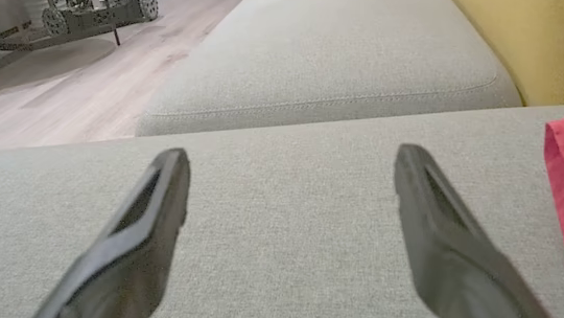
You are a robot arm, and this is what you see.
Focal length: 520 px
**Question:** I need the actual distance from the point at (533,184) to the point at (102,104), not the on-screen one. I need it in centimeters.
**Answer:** Around 171.4 centimeters

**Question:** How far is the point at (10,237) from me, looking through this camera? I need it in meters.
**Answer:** Around 0.410 meters

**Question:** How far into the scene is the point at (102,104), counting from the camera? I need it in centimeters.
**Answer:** Around 185.0 centimeters

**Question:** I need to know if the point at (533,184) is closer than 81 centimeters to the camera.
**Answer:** Yes

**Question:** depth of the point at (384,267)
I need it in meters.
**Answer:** Around 0.310 meters

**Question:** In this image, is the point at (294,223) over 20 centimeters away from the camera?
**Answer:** Yes

